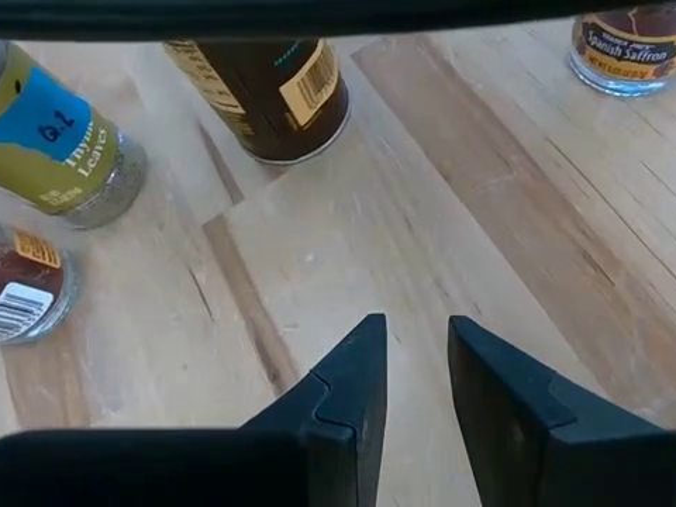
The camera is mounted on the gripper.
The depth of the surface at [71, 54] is 23.9 cm.
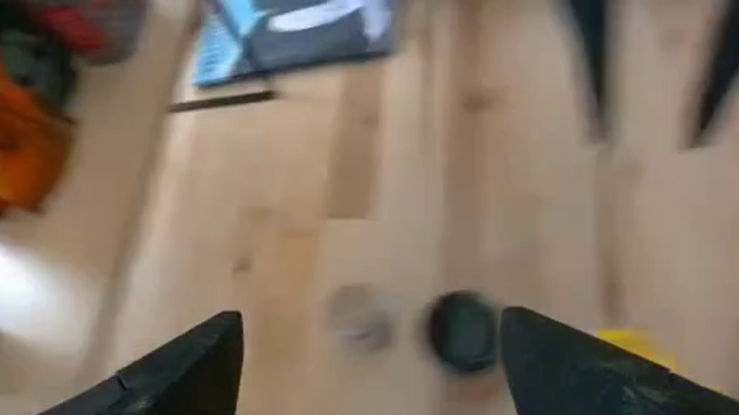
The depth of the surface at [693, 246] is 37.1 cm.
